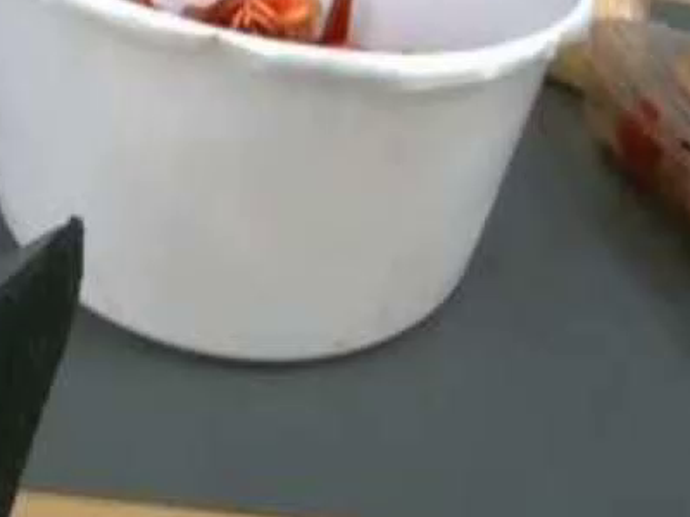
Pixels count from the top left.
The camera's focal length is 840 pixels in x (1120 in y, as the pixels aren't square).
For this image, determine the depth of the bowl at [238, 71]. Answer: 21.1 cm
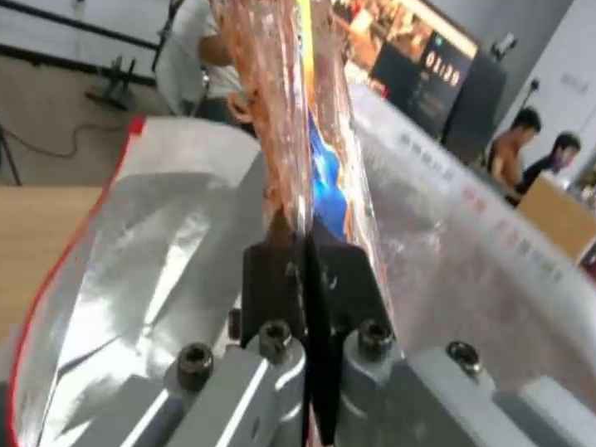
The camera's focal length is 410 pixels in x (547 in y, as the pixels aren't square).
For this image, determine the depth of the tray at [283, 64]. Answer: 13.5 cm
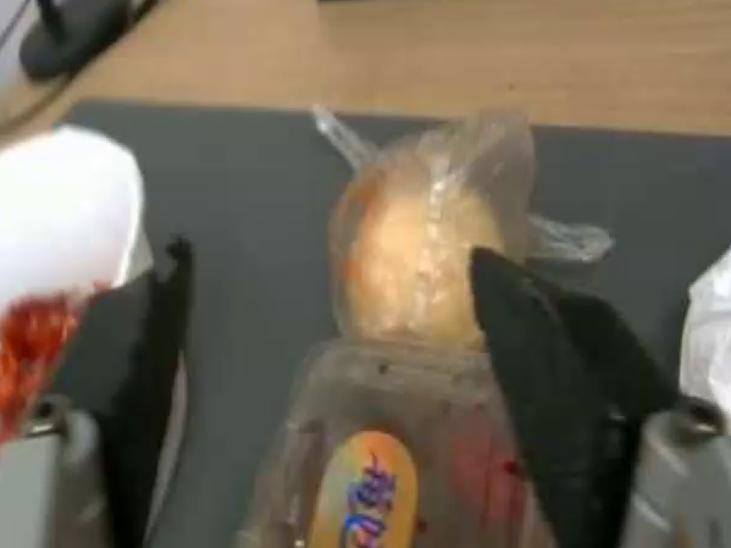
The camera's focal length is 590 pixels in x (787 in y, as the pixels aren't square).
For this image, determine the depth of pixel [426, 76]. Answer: 43.7 cm
